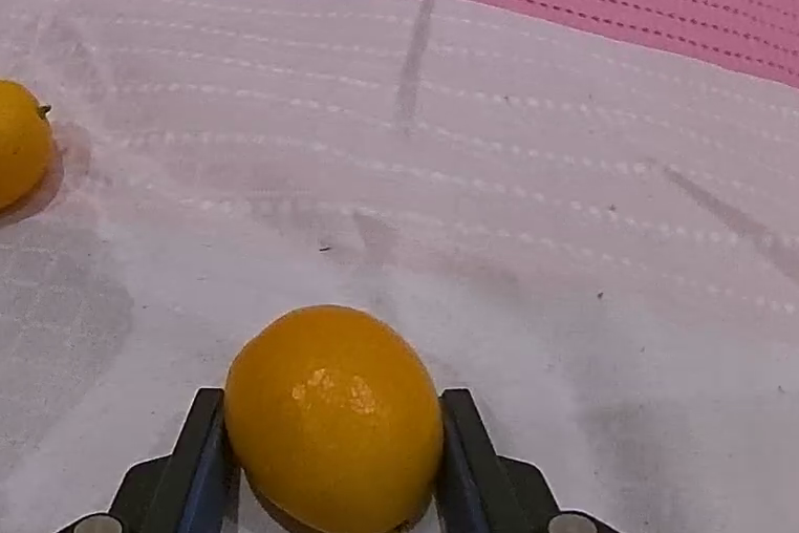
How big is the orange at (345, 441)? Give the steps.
Physical size: about 4.1 cm
Edges: (283, 317), (390, 531)
Size in the image = sqrt((390 - 283)^2 + (531 - 317)^2) = 239 px
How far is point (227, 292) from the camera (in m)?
0.146
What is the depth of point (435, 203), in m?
0.161
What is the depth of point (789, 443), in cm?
11.6
